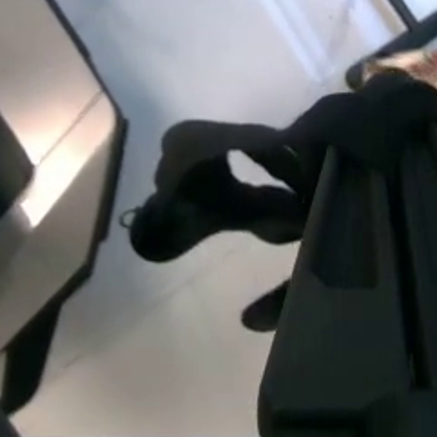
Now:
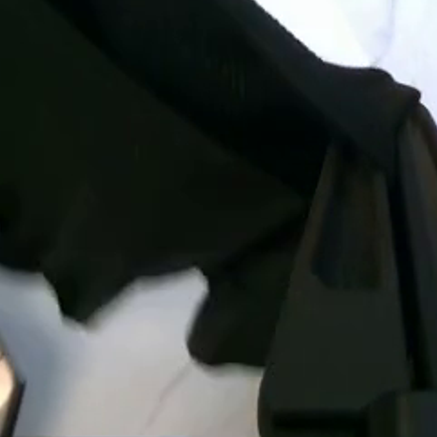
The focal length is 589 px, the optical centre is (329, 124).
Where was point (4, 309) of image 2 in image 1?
[112, 71]
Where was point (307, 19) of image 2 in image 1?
out of view
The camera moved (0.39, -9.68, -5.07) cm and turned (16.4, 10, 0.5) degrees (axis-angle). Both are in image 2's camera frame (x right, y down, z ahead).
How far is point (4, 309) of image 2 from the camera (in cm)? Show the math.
Same point in image 1: (112, 71)
Lens distortion: too large to triangulate
Estimated depth ≈ 78.7 cm
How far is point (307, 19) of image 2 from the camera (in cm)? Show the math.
Same point in image 1: out of view, so can't triangulate
Estimated depth ≈ 118.7 cm
